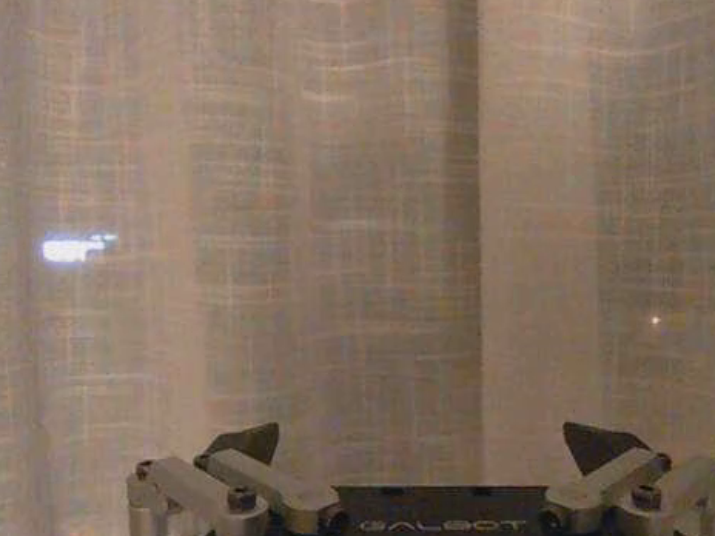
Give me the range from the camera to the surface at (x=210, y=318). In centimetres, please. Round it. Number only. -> 40
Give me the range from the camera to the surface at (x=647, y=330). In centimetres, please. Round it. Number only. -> 35
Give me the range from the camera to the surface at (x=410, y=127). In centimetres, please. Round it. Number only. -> 43
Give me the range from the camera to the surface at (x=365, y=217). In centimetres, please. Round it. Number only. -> 43
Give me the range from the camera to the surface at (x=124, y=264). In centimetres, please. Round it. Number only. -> 44
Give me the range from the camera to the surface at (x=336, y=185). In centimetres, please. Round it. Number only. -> 43
